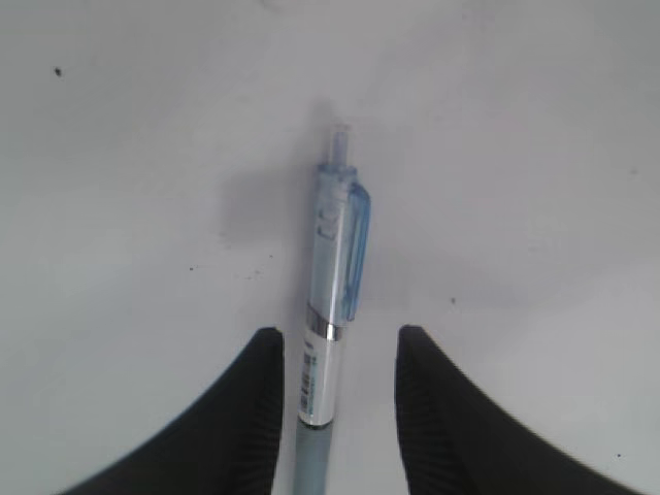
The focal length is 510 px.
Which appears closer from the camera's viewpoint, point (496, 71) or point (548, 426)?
point (496, 71)

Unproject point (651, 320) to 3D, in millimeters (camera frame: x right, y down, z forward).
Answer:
(97, 27, 155)

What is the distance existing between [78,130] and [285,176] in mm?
58

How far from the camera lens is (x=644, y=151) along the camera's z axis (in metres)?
0.137

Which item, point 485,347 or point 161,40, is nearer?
point 161,40

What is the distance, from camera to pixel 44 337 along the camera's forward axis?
165mm

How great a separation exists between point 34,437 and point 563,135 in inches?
7.80

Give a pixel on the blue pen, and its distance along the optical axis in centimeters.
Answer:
[332, 299], 14.7 centimeters

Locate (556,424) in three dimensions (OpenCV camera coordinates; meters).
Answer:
(0.075, 0.064, 0.170)

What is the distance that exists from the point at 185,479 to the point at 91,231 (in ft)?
0.350

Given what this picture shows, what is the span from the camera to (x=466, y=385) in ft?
0.297

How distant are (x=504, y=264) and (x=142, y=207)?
107mm

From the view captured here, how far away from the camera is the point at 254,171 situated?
0.143m

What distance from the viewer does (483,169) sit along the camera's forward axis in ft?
0.460

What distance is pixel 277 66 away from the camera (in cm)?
13.2

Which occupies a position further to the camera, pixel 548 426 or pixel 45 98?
pixel 548 426

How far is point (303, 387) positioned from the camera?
16.0 centimetres

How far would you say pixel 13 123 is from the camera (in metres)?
0.141
